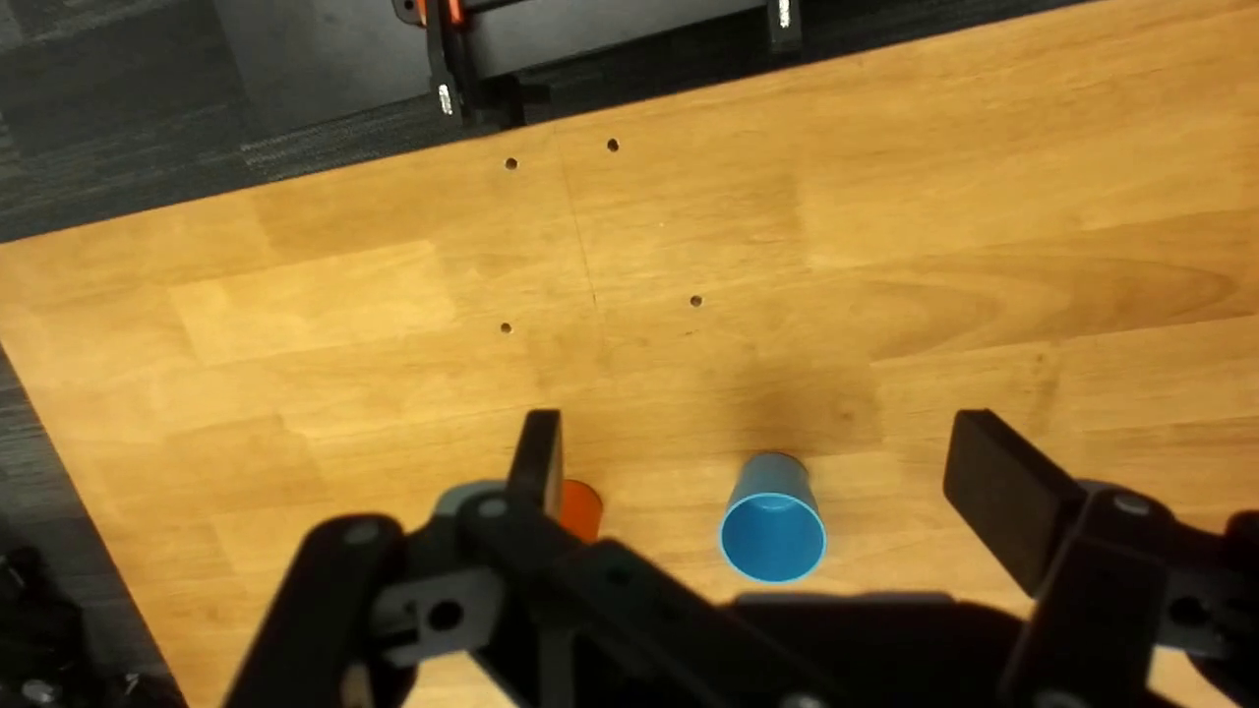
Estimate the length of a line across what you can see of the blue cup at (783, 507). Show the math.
True span ≈ 10.1 cm
Edge pixels: (755, 581), (801, 462)
Span in the image = √((801 − 755)² + (581 − 462)²) = 128 px
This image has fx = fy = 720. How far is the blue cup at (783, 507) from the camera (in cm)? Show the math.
Distance = focal length × true span ÷ span in the image = 720 × 10.1 ÷ 128 = 56.8 cm
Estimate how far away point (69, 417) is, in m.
0.728
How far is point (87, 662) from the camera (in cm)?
200.9
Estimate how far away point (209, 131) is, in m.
1.410
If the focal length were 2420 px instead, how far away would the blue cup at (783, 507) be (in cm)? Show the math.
Distance = focal length × true span ÷ span in the image = 2420 × 10.1 ÷ 128 = 191.0 cm
